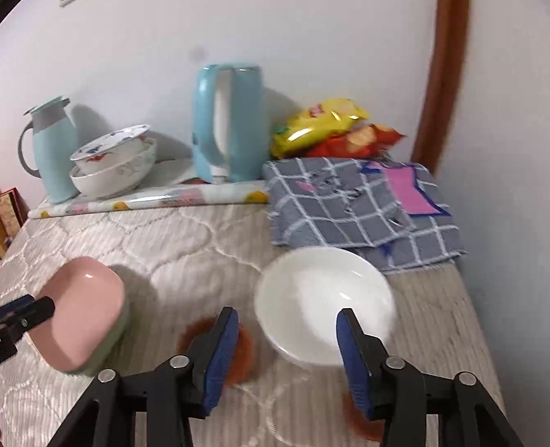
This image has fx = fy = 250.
The nearer to the camera, of the spot at pixel (276,112) and the spot at pixel (225,146), is the spot at pixel (225,146).
The image puts the spot at pixel (106,258) at a depth of 0.32 metres.
The spot at pixel (315,295) has a depth from the camera of 0.25 metres.
The depth of the spot at pixel (496,294) is 0.30 metres.
The distance from the camera to the spot at pixel (138,142) is 0.40 metres.
Between the spot at pixel (189,42) and the spot at pixel (315,295), the distance is 0.51 metres.
